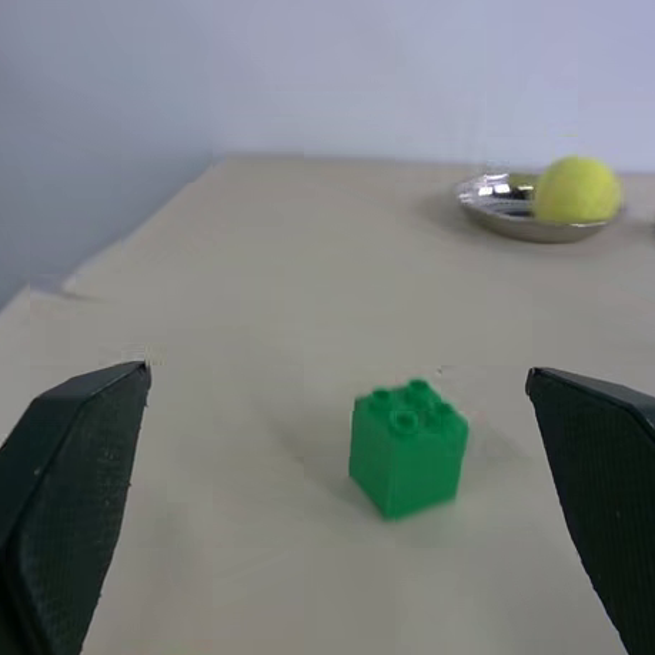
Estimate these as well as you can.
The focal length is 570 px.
Check whether the width of the green cube is under 0.086 m. Answer yes or no.
Yes.
What's the distance from my viewpoint to the green cube in meters? Leave out the unit.
0.202
